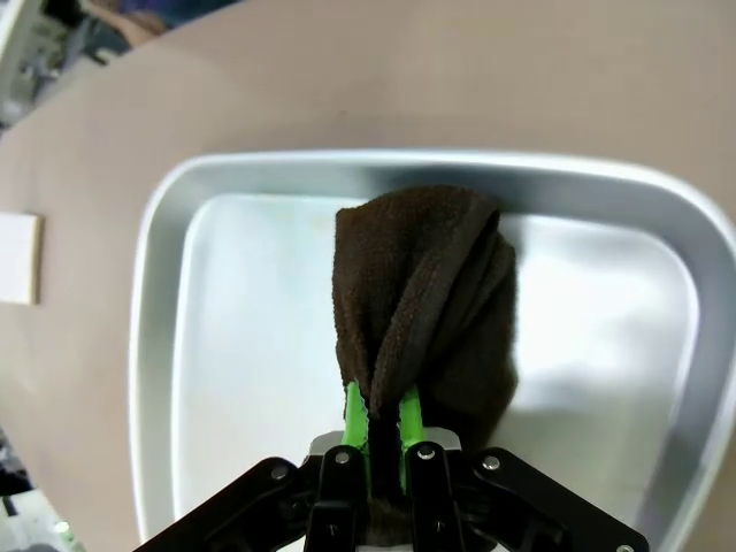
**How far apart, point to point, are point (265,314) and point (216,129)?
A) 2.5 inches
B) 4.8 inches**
B

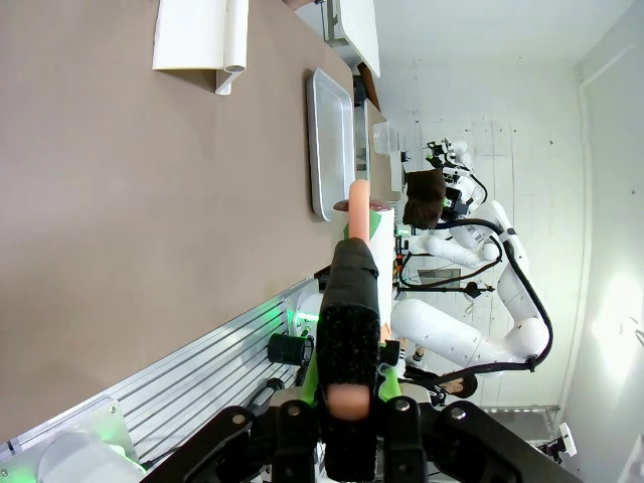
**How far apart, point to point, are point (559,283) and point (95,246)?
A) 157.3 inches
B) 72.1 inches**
A

